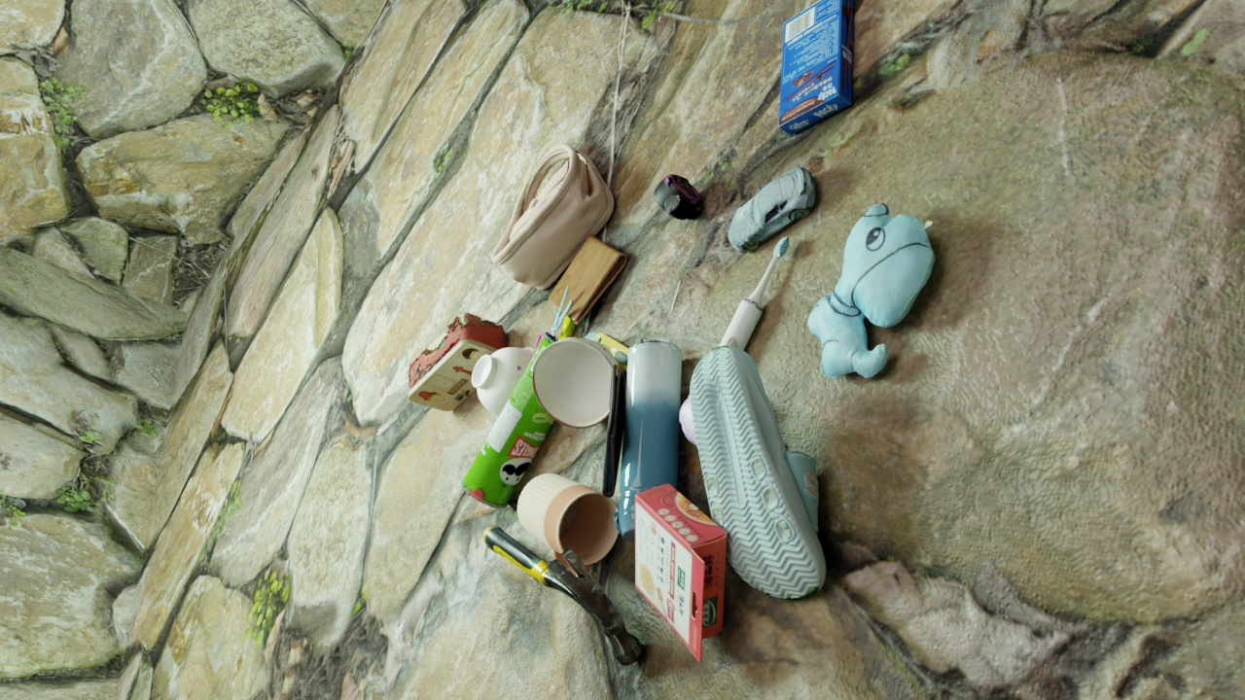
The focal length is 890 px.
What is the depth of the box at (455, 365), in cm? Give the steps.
Endpoints: (495, 323), (416, 403)
Actual size ≈ 17.6 cm
Apparent size = √((495 - 416)² + (403 - 323)²) = 112 px
Distance = focal length · actual size / apparent size = 890 · 17.6 / 112 = 139.9 cm
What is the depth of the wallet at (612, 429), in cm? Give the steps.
Endpoints: (621, 361), (609, 497)
Actual size ≈ 15.4 cm
Apparent size = √((621 - 609)² + (497 - 361)²) = 137 px
Distance = focal length · actual size / apparent size = 890 · 15.4 / 137 = 100.0 cm
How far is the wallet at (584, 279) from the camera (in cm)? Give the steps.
Endpoints: (616, 249), (568, 316)
Actual size ≈ 11.4 cm
Apparent size = √((616 - 568)² + (316 - 249)²) = 82 px
Distance = focal length · actual size / apparent size = 890 · 11.4 / 82 = 123.7 cm
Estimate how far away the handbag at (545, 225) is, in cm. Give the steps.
Endpoints: (595, 164), (506, 273)
Actual size ≈ 21.4 cm
Apparent size = √((595 - 506)² + (273 - 164)²) = 141 px
Distance = focal length · actual size / apparent size = 890 · 21.4 / 141 = 135.1 cm
